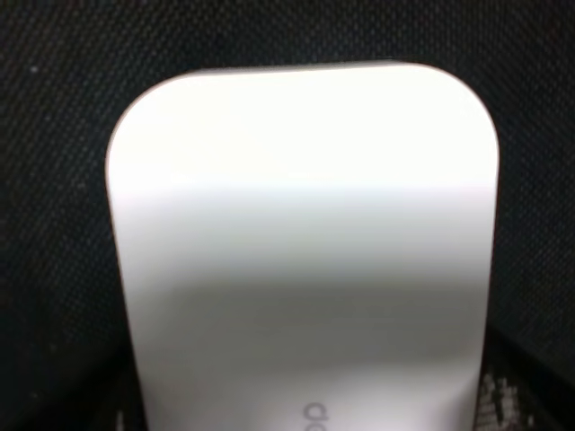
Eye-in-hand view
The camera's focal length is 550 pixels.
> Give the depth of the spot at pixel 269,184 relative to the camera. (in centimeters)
approx. 8.2 centimeters
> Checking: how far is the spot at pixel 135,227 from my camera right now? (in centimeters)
approx. 8.5 centimeters
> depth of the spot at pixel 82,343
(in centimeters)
approx. 15.8 centimeters
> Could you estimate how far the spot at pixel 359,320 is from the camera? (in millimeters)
approx. 91 millimeters
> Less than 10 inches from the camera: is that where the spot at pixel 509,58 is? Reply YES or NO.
YES
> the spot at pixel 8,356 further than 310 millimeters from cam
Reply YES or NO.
NO
